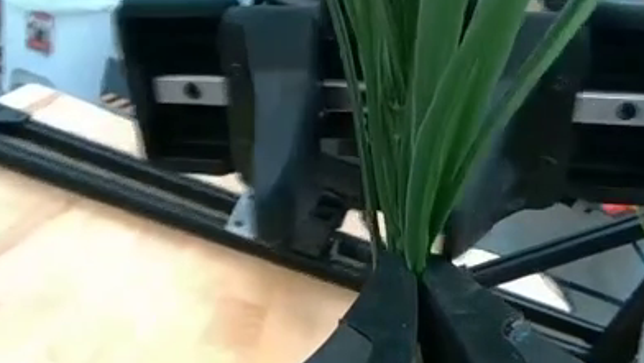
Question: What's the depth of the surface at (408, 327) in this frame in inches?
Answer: 2.8 in

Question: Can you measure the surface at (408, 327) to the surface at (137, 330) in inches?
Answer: 15.4 in

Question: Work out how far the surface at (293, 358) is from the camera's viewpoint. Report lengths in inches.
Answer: 17.5 in

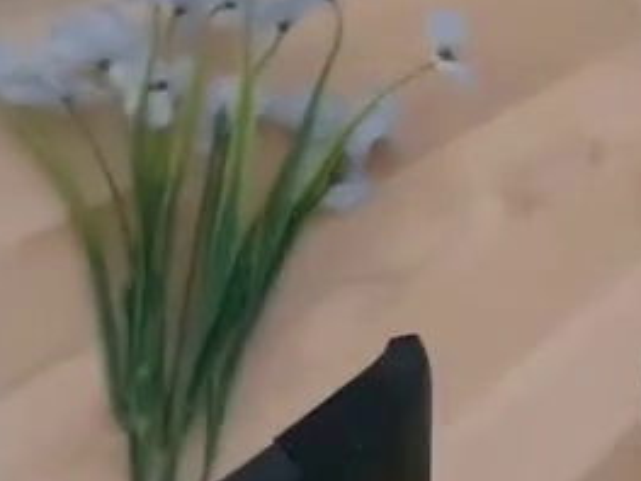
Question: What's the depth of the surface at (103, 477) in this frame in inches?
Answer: 10.0 in

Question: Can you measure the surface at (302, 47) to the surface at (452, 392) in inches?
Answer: 6.7 in

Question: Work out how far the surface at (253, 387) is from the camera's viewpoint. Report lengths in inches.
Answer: 10.8 in

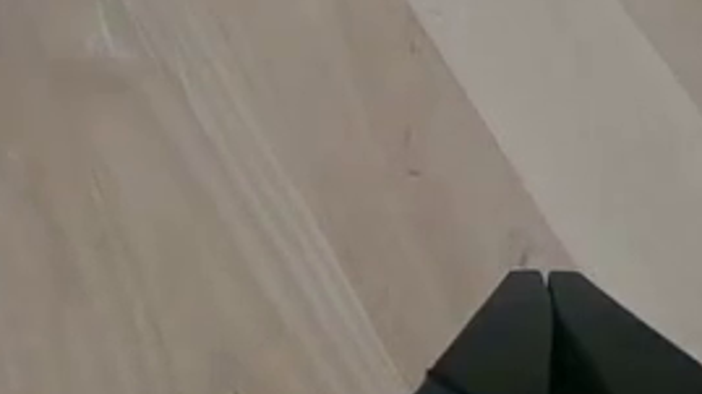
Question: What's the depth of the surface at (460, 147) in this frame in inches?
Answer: 8.3 in

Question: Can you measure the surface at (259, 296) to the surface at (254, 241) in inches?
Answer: 0.6 in

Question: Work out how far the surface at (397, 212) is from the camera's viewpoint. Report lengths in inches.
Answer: 8.2 in

